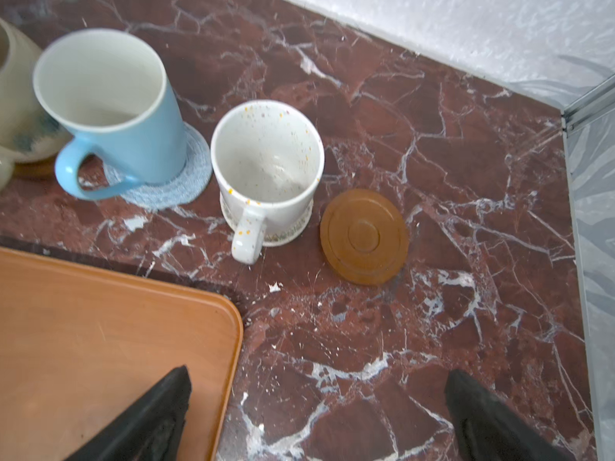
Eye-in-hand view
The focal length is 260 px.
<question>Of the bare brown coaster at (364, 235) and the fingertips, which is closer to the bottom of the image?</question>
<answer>the fingertips</answer>
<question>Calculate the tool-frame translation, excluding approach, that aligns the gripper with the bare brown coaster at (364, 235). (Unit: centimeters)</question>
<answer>right: 6.3 centimeters / down: 5.4 centimeters</answer>
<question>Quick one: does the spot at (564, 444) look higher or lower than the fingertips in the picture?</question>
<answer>lower</answer>
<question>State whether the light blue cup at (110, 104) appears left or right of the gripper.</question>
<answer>left</answer>
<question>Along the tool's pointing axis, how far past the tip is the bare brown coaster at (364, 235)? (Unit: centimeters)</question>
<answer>21.1 centimeters</answer>
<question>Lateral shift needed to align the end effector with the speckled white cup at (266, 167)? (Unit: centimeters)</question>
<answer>left: 5.1 centimeters</answer>
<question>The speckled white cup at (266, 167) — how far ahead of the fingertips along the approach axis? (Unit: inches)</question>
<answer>9.4 inches</answer>
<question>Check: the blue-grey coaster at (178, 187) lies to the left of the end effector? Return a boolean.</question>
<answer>true</answer>
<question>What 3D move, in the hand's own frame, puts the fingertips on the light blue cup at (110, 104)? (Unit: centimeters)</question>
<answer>left: 18.4 centimeters / up: 7.8 centimeters / forward: 20.5 centimeters</answer>
